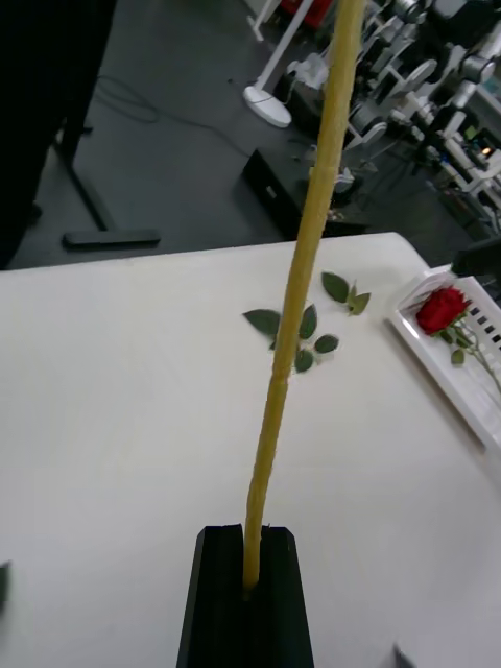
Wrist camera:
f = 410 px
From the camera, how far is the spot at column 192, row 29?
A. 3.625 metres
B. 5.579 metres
A
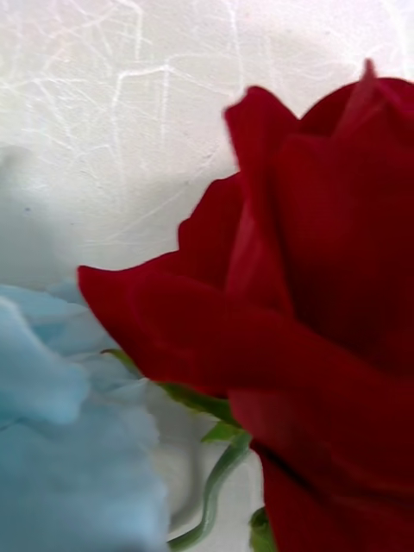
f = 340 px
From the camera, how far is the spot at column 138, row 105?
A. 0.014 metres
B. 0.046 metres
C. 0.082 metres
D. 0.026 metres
C
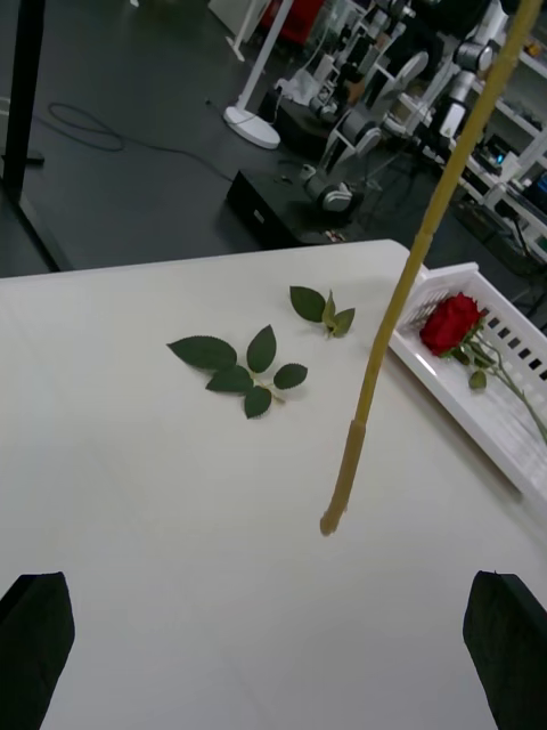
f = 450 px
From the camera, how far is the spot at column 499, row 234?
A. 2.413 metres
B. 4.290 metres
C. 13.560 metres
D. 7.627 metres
B
